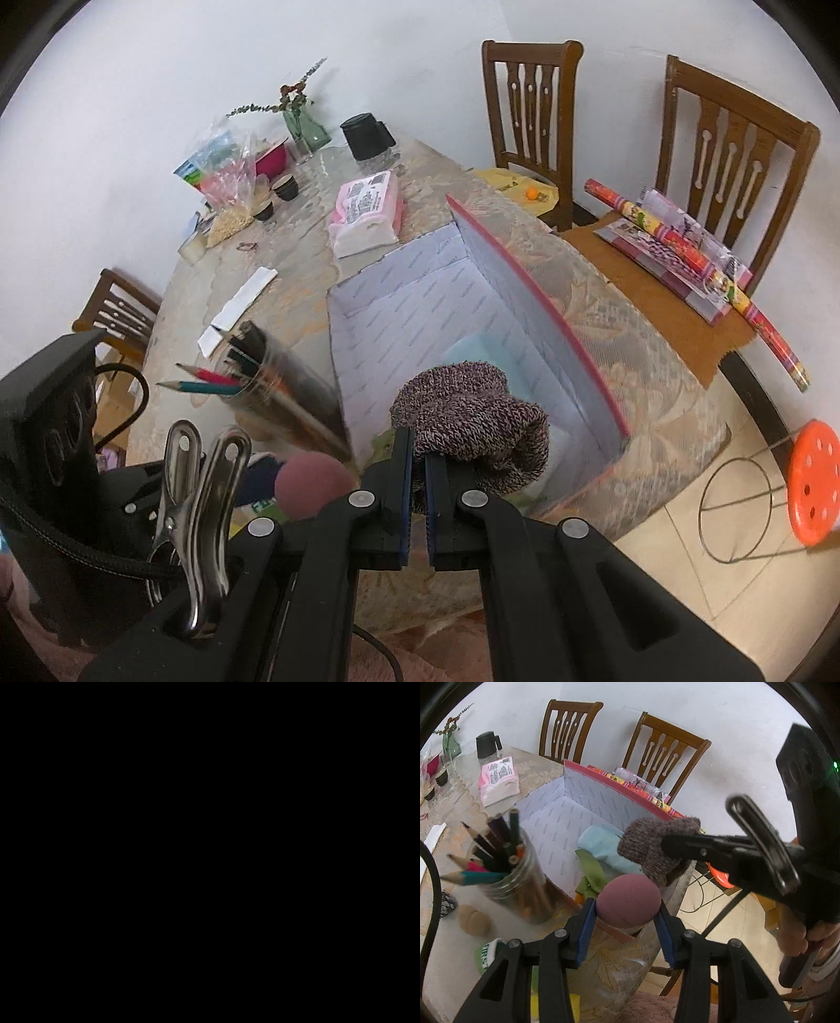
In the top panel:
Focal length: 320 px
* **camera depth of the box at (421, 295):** 36cm
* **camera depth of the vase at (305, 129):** 86cm
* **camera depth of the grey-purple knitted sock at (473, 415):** 12cm
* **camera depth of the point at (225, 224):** 71cm
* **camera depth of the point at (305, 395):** 22cm
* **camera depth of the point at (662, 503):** 17cm
